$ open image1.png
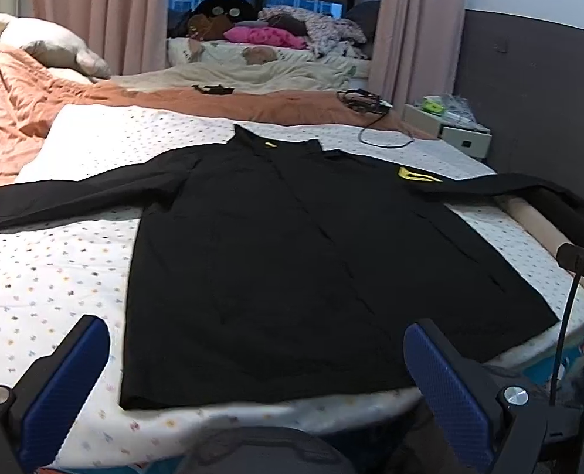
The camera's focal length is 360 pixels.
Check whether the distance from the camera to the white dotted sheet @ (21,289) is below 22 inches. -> yes
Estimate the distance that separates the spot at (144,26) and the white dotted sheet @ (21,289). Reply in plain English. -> The distance of the spot at (144,26) from the white dotted sheet @ (21,289) is about 62.4 inches.
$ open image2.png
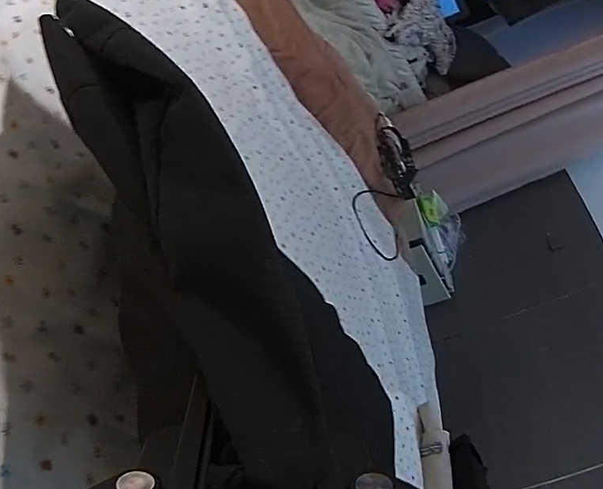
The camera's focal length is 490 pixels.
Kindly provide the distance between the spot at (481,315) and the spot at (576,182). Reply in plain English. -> The straight-line distance between the spot at (481,315) and the spot at (576,182) is 31.6 inches.
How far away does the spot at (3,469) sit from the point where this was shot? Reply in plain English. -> The picture puts the spot at (3,469) at a depth of 7.1 inches.
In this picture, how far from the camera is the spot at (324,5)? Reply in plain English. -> The depth of the spot at (324,5) is 46.6 inches.
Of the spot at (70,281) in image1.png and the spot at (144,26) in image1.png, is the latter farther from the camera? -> yes
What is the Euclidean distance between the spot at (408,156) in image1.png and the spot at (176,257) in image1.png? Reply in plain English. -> The distance from the spot at (408,156) in image1.png to the spot at (176,257) in image1.png is 31.1 inches.
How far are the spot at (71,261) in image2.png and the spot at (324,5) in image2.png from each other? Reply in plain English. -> Between the spot at (71,261) in image2.png and the spot at (324,5) in image2.png, the distance is 44.4 inches.
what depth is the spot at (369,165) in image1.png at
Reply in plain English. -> The distance from the camera to the spot at (369,165) in image1.png is 33.5 inches.
